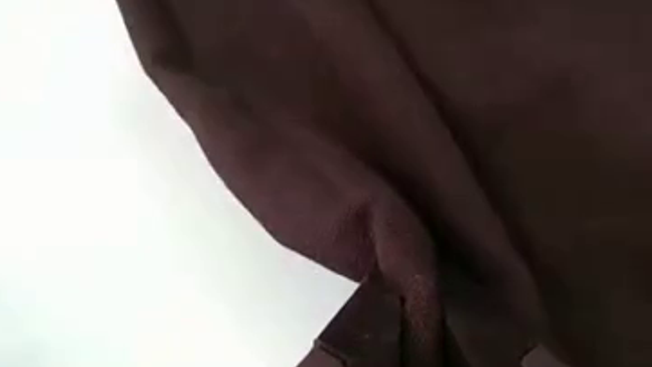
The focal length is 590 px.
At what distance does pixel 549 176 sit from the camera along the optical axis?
15.2cm

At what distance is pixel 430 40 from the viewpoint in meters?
0.166

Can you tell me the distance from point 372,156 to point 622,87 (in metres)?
0.065

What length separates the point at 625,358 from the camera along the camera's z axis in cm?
13.7

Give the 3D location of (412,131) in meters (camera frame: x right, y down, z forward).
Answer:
(0.022, -0.013, 0.151)

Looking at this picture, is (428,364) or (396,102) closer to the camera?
(428,364)

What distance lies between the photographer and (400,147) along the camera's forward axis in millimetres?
150

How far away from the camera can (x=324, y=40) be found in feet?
0.553

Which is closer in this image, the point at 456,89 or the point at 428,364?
the point at 428,364

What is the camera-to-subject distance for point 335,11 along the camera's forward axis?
0.170 meters

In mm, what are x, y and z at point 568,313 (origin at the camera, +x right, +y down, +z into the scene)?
(60, 32, 142)

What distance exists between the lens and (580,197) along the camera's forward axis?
0.487 ft

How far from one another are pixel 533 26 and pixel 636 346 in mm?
86

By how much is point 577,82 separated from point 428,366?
101 mm

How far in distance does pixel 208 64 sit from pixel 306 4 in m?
0.033

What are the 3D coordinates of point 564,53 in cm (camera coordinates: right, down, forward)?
(6.3, -3.4, 15.4)

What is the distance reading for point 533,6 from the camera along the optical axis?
0.158 meters

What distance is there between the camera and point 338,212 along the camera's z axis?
13.7 cm

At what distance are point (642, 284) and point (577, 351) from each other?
23 mm

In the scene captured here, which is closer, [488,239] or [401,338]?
[401,338]
